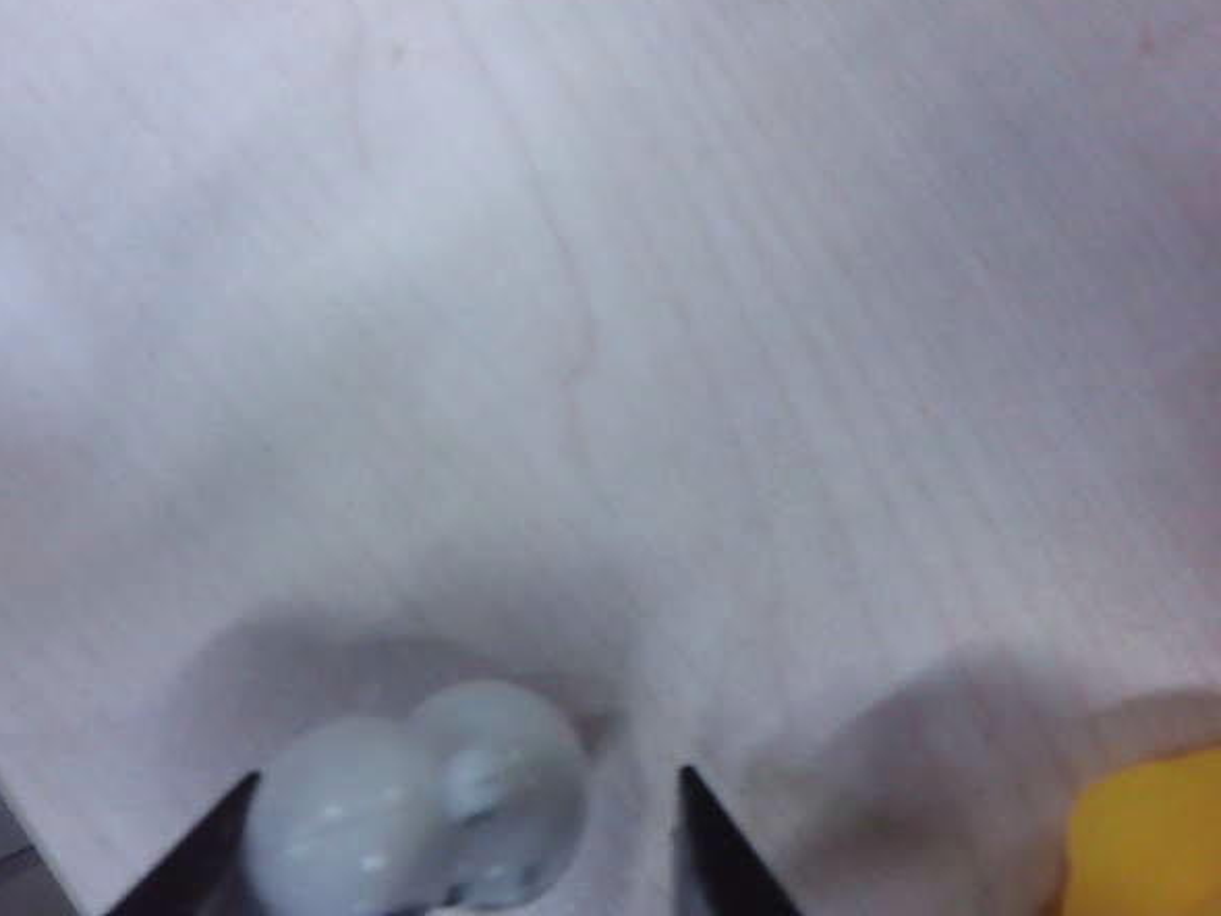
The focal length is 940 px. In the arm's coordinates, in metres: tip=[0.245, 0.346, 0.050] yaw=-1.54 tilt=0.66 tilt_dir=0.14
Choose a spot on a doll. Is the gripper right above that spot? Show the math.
Doll: pixel (423, 815)
Where the gripper would land: (481, 782)
Error right in the picture ≈ -0.003 m
Error up in the picture ≈ -0.001 m
Picture right, in the arm's axes = (cos(yaw), sin(yaw)) = (cos(-1.54), sin(-1.54)) = (0.031, -1.000)
Picture up, in the arm's axes = (-sin(yaw), cos(yaw)) = (1.000, 0.031)
Move = error right * picture right + error up * picture up = -0.003 * (0.031, -1.000) + (-0.001) * (1.000, 0.031) = (-0.001, 0.003) m
Target = tip + move = (0.245, 0.346) + (-0.001, 0.003) = (0.244, 0.349) m
Length of the move = sqrt((-0.001)^2 + 0.003^2) = 0.003 m
Lined up (within 0.02 m)? 0.003 < 0.02, so yes
